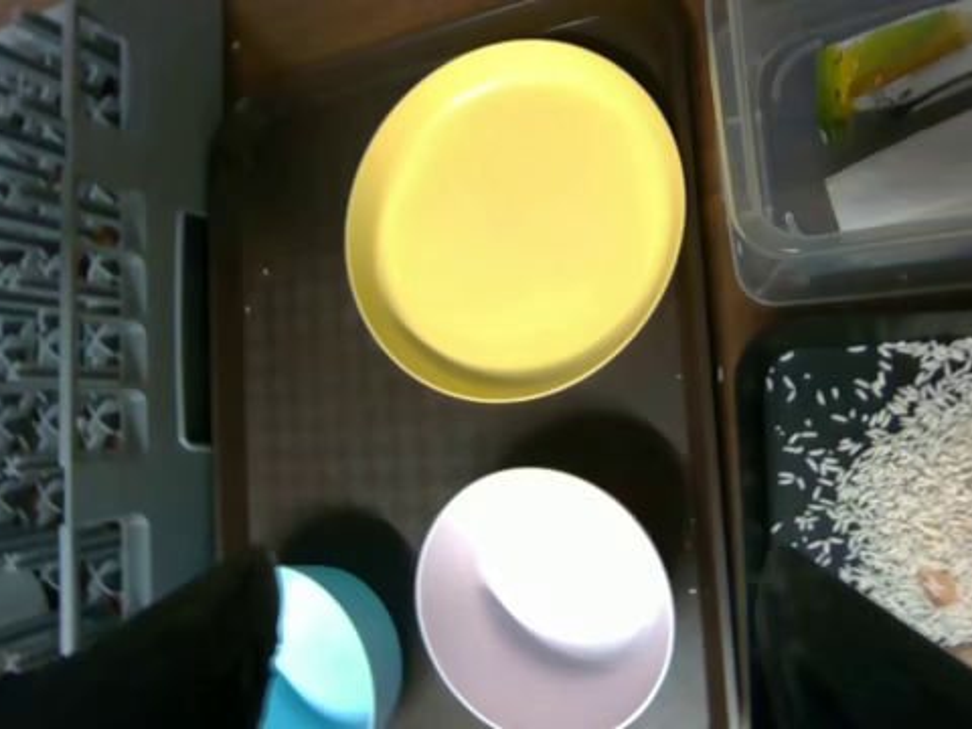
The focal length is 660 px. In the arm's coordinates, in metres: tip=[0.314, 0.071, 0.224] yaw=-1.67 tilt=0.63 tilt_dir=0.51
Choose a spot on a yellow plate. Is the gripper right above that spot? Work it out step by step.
Yellow plate: pixel (515, 205)
Going straight down, the gripper lands at: (704, 471)
Offset right in the image: about -0.094 m
Offset up in the image: about 0.137 m
Image right, in the arm's axes = (cos(yaw), sin(yaw)) = (cos(-1.67), sin(-1.67)) = (-0.099, -0.995)
Image up, in the arm's axes = (-sin(yaw), cos(yaw)) = (0.995, -0.099)
Move = offset right * image right + offset up * image up = -0.094 * (-0.099, -0.995) + 0.137 * (0.995, -0.099) = (0.146, 0.080) m
Target = tip + move = (0.314, 0.071) + (0.146, 0.080) = (0.460, 0.151) m
Distance to move = sqrt(0.146^2 + 0.080^2) = 0.166 m
Lined up (within 0.02 m)? 0.166 >= 0.02, so no
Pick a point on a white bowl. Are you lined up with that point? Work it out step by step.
White bowl: pixel (543, 590)
Going straight down, the gripper lands at: (704, 471)
Offset right in the image: about -0.078 m
Offset up in the image: about -0.061 m
Image right, in the arm's axes = (cos(yaw), sin(yaw)) = (cos(-1.67), sin(-1.67)) = (-0.099, -0.995)
Image up, in the arm's axes = (-sin(yaw), cos(yaw)) = (0.995, -0.099)
Move = offset right * image right + offset up * image up = -0.078 * (-0.099, -0.995) + (-0.061) * (0.995, -0.099) = (-0.053, 0.084) m
Target = tip + move = (0.314, 0.071) + (-0.053, 0.084) = (0.261, 0.155) m
Distance to move = sqrt((-0.053)^2 + 0.084^2) = 0.099 m
Lined up (within 0.02 m)? 0.099 >= 0.02, so no
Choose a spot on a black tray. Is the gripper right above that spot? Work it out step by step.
Black tray: pixel (341, 438)
Going straight down, the gripper lands at: (704, 471)
Offset right in the image: about -0.206 m
Offset up in the image: about 0.012 m
Image right, in the arm's axes = (cos(yaw), sin(yaw)) = (cos(-1.67), sin(-1.67)) = (-0.099, -0.995)
Image up, in the arm's axes = (-sin(yaw), cos(yaw)) = (0.995, -0.099)
Move = offset right * image right + offset up * image up = -0.206 * (-0.099, -0.995) + 0.012 * (0.995, -0.099) = (0.032, 0.204) m
Target = tip + move = (0.314, 0.071) + (0.032, 0.204) = (0.346, 0.275) m
Distance to move = sqrt(0.032^2 + 0.204^2) = 0.206 m
Lined up (within 0.02 m)? 0.206 >= 0.02, so no
